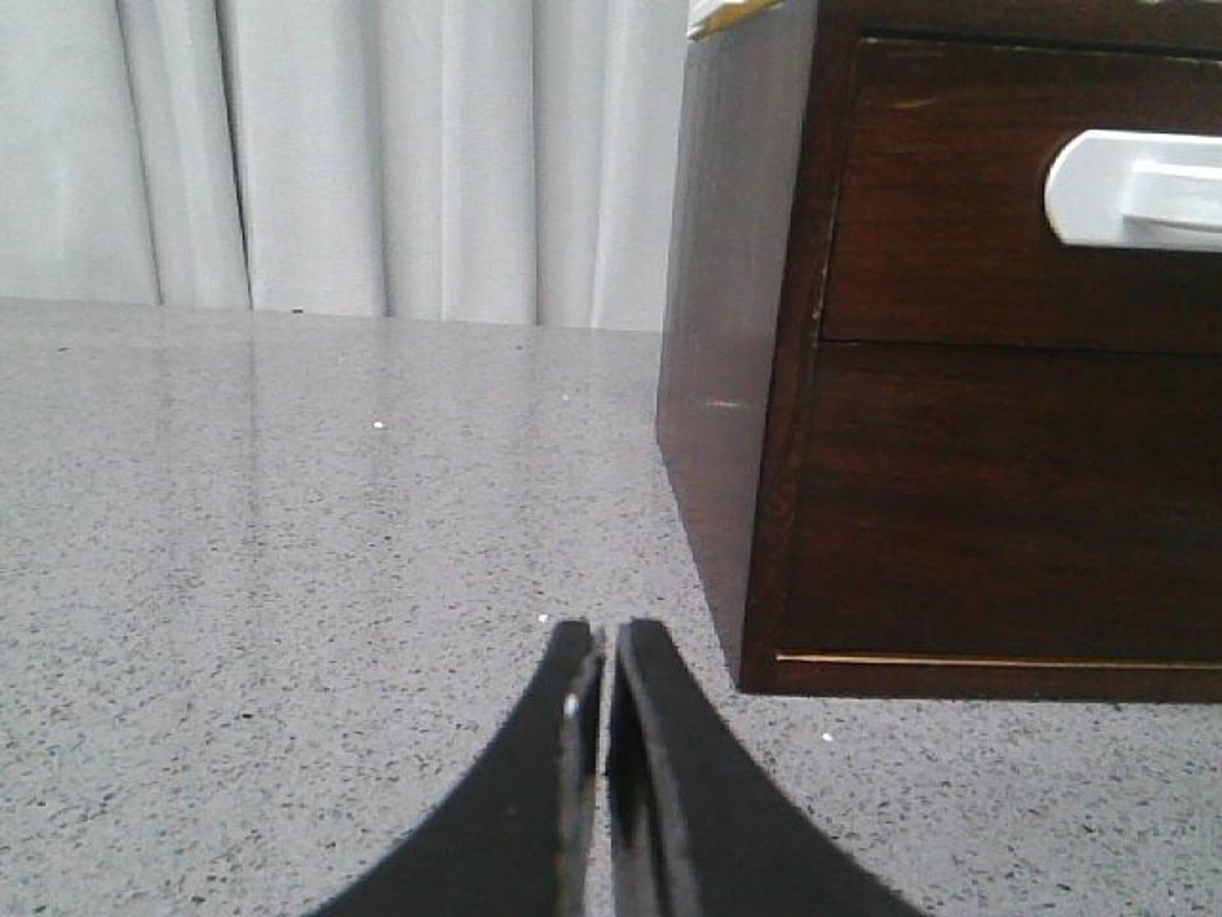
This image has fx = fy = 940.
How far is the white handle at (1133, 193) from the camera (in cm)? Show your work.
Real span ≈ 2.9 cm
Opposite edges: (1131, 247), (1136, 132)
Span in the image = √((1136 − 1131)² + (247 − 132)²) = 115 px
Depth = focal length × real span ÷ span in the image = 940 × 2.9 ÷ 115 = 23.7 cm
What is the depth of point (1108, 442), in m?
0.279
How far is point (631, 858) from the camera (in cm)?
9.3
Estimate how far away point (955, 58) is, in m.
0.243
